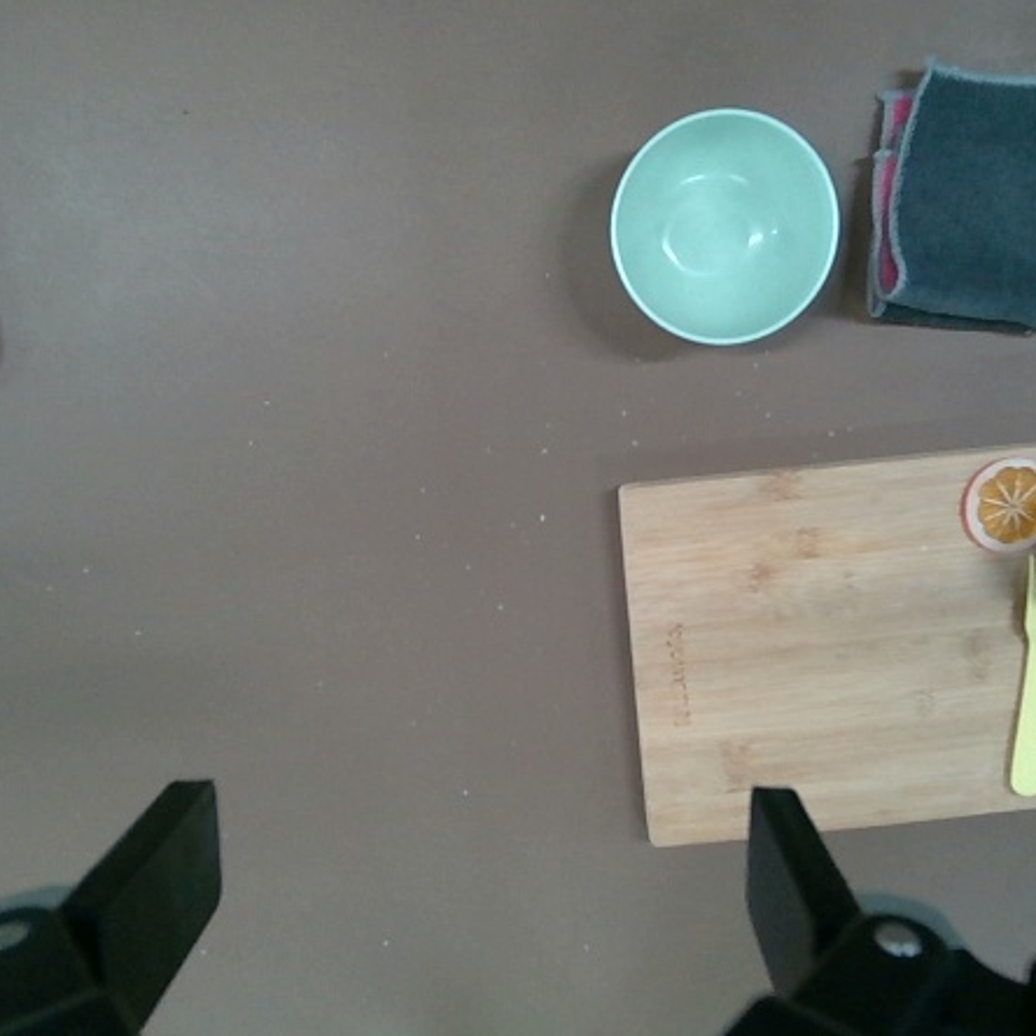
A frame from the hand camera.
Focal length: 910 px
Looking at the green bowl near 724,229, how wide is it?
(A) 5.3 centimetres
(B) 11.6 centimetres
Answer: B
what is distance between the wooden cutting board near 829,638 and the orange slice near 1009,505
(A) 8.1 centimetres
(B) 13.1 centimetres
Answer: B
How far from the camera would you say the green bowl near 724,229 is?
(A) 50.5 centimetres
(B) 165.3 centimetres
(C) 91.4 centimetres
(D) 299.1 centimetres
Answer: A
